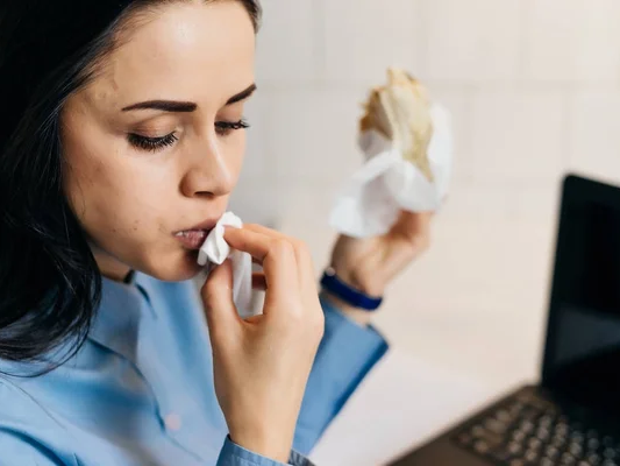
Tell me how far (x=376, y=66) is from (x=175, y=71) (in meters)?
0.66

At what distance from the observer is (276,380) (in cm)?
55

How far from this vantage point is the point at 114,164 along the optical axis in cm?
52

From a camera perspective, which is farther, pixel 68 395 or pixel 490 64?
pixel 490 64

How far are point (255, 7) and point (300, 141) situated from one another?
0.58 metres

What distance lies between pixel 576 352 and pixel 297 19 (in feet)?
1.91

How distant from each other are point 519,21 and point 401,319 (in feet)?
1.50

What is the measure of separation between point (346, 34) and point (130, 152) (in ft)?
2.12

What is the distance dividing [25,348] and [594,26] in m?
0.87

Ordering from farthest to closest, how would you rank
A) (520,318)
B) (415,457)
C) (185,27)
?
1. (520,318)
2. (415,457)
3. (185,27)

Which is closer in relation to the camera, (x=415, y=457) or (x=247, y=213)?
(x=415, y=457)

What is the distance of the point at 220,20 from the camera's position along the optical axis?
0.52 m

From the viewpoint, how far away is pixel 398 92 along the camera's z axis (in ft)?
2.41

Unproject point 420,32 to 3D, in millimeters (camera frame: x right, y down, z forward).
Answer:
(160, -291, 1097)

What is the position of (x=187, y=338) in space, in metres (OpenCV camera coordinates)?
(-0.13, 0.11, 0.81)

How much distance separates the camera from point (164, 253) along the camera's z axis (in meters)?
0.58

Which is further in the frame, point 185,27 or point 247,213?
point 247,213

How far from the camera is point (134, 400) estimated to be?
665mm

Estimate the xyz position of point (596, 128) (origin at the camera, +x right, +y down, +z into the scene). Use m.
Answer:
(0.42, -0.15, 1.11)

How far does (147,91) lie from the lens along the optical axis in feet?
1.66

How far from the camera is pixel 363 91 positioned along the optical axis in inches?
44.7

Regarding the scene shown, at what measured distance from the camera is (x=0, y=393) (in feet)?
1.81

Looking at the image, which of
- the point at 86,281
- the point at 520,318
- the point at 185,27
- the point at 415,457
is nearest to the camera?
the point at 185,27
